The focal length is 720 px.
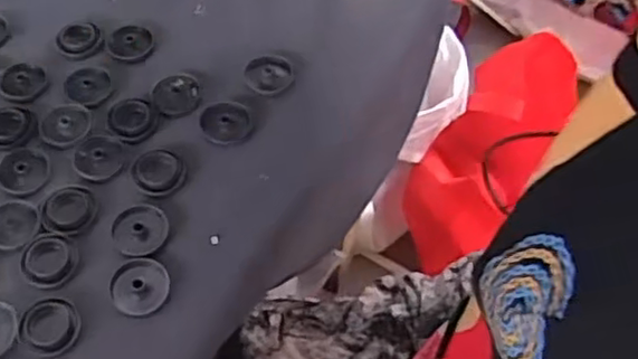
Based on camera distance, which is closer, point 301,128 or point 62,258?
point 62,258

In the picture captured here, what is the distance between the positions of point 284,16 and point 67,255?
0.753 ft

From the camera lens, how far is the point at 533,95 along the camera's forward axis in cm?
88.6

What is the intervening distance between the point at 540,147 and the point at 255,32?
453 millimetres

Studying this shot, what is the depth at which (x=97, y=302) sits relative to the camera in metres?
0.383

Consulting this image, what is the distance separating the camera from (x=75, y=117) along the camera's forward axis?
45.2cm

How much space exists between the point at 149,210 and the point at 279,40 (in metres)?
0.159

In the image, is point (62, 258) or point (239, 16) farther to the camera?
point (239, 16)

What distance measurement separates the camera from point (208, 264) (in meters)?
0.402

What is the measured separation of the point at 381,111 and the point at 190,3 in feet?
0.523

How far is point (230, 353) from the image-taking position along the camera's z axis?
46.7 cm

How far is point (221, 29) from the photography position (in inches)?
19.83

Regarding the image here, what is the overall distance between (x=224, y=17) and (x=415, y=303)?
0.242 meters

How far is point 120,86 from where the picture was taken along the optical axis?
47.0cm

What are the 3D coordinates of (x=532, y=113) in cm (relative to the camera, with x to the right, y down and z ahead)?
(24.4, -7.7, 88.6)

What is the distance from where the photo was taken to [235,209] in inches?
16.58

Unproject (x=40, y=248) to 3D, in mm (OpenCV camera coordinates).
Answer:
(-161, 40, 397)

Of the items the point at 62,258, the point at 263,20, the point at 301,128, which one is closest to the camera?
the point at 62,258

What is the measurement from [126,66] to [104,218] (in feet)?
0.401

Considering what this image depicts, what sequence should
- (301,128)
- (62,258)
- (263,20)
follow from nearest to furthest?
1. (62,258)
2. (301,128)
3. (263,20)

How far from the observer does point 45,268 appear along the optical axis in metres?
0.391

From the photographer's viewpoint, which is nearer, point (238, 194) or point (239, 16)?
point (238, 194)

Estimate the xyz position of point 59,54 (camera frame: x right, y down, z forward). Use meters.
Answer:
(-0.182, -0.088, 0.485)
